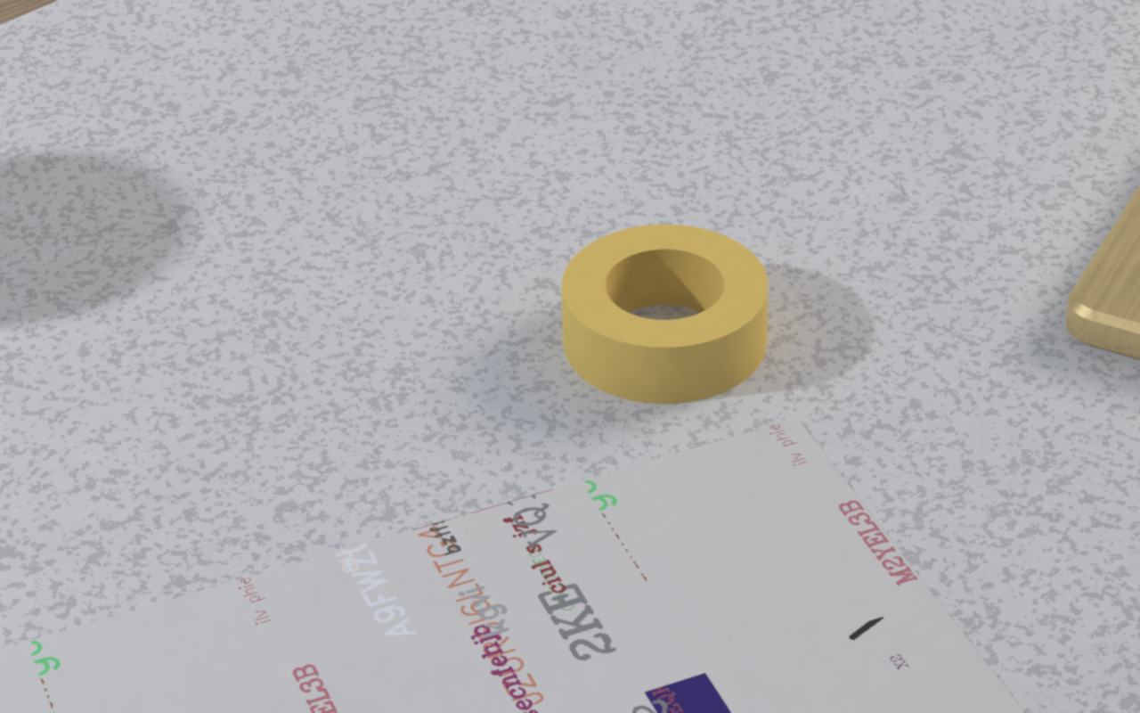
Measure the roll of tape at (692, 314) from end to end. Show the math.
Actual size ≈ 5.4 cm
Edge pixels: (562, 314), (767, 314)
Size in pixels = 767 - 562 = 205 px
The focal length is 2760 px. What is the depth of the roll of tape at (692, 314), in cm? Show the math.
Depth = focal length × actual size / size in pixels = 2760 × 5.4 / 205 = 72.7 cm
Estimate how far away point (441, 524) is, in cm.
69.4
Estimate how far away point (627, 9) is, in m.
0.890
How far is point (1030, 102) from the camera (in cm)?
84.1
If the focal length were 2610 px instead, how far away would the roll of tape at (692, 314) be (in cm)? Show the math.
Depth = focal length × actual size / size in pixels = 2610 × 5.4 / 205 = 68.8 cm
